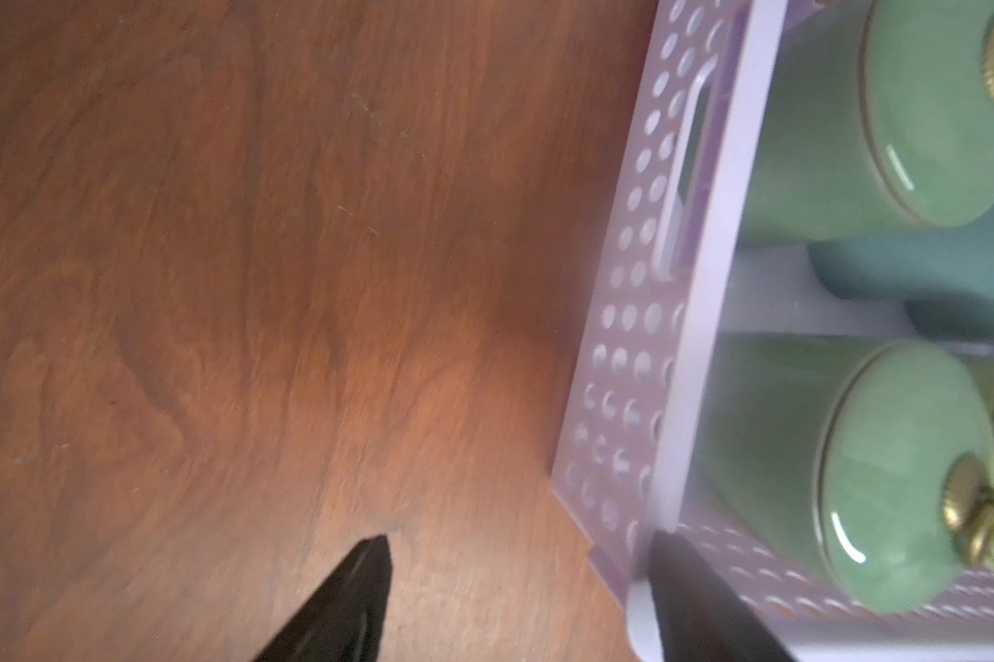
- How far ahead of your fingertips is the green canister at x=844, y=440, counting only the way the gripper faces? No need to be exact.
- I'd say 2 centimetres.
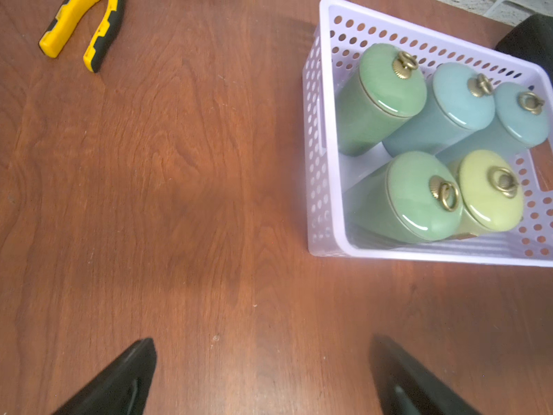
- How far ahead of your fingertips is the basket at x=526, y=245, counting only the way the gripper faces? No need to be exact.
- I'd say 20 centimetres.
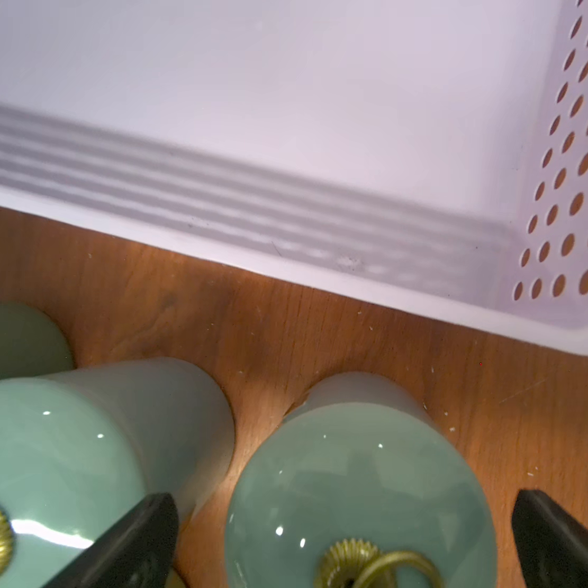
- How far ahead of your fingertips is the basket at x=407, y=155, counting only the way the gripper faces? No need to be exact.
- I'd say 14 centimetres.
